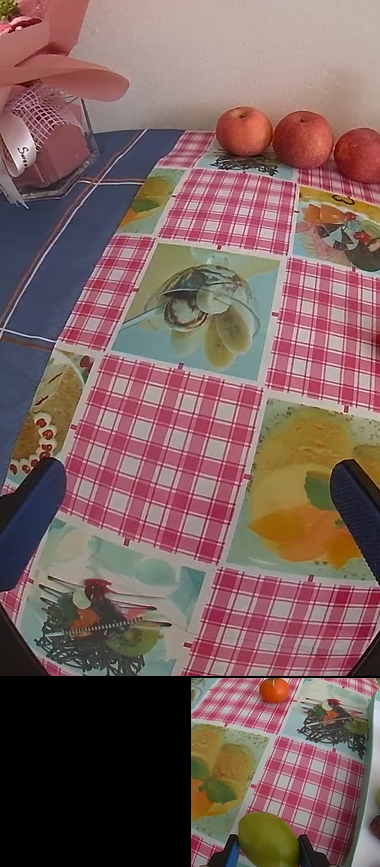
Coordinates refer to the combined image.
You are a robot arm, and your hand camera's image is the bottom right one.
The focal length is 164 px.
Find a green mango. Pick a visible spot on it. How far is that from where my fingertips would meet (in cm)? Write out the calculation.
Where the fingertips would meet: at (268, 841), depth ~ 12.9 cm
Green mango: at (267, 843), depth ~ 9.7 cm
Ahead = object depth - fingertip depth = 9.7 - 12.9 = -3.2 cm
Right of the fingertips ~ 0.0 cm
Down from the fingertips ~ -0.8 cm
Distance = sqrt(ahead**2 + right**2 + down**2) = sqrt((-3.2)**2 + 0.0**2 + (-0.8)**2) = 3.3 cm
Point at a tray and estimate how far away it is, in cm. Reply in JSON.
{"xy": [365, 784], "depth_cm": 12.0}
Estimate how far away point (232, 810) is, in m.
0.14
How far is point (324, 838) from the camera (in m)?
0.13
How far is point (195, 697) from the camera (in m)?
0.20
